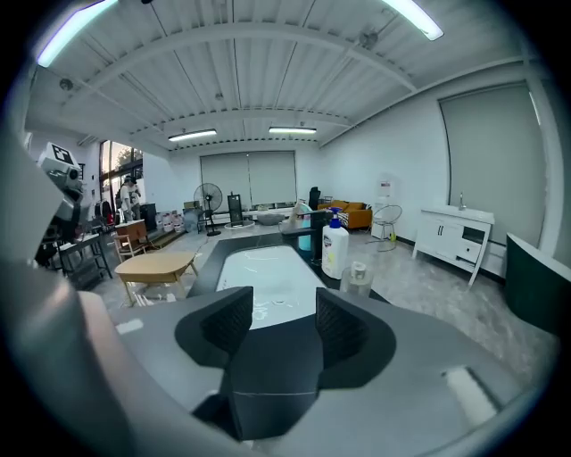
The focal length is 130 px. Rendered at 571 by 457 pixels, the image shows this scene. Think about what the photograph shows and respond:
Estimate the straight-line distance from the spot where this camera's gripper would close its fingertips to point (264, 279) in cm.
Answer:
33.6

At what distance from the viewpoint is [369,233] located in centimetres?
286.5

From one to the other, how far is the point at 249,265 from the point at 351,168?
13.174 ft

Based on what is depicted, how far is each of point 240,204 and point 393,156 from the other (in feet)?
14.016

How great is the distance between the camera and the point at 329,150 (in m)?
4.366

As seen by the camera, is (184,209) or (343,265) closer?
(343,265)

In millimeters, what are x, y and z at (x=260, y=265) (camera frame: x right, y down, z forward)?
(-95, 154, 503)

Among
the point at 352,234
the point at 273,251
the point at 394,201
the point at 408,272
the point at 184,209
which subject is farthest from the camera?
the point at 184,209

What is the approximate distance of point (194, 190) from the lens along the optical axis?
4366mm

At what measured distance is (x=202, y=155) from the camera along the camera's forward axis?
13.646 feet

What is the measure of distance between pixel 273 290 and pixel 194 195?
409.2cm

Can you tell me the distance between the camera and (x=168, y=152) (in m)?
3.690

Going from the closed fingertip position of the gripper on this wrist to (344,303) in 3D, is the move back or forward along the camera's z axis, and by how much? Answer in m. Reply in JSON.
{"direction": "back", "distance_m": 0.046}

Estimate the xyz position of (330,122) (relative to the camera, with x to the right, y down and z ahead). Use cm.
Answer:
(112.0, -257.1, 280.2)

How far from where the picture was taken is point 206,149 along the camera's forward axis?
411.8 centimetres

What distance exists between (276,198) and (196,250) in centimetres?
343.7

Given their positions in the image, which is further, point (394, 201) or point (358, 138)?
point (358, 138)

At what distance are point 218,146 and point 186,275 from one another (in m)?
4.476

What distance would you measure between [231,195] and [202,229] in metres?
1.583

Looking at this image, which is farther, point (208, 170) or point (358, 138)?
point (208, 170)

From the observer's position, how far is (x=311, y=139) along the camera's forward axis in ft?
15.169

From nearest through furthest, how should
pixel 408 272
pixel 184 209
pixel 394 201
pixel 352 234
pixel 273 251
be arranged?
pixel 273 251 < pixel 408 272 < pixel 394 201 < pixel 352 234 < pixel 184 209

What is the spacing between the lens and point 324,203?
188.28 inches

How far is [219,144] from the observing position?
4165mm

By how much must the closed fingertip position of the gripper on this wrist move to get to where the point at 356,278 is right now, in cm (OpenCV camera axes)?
(14.8, 5.4, 13.4)

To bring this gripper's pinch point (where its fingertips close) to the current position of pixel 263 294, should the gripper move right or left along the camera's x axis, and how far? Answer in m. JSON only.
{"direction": "left", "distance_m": 0.054}

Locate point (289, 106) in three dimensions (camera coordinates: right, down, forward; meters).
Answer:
(0.083, -2.612, 2.396)
